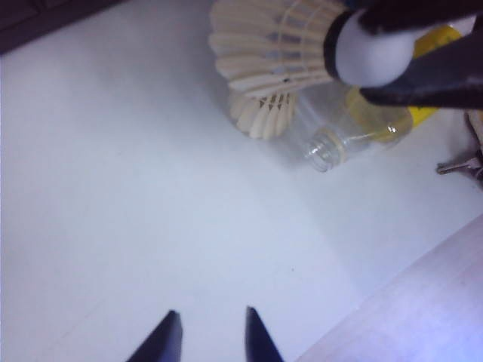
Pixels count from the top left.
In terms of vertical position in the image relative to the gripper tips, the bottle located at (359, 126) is further up.
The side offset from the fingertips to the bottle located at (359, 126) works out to 0.091 metres right.
